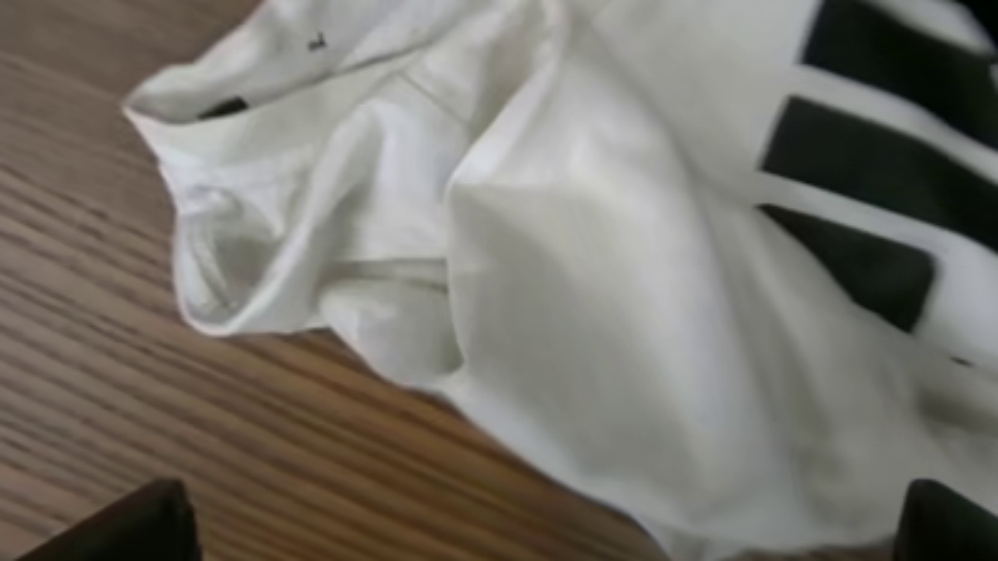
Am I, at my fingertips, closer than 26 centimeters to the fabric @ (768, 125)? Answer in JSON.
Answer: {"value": true}
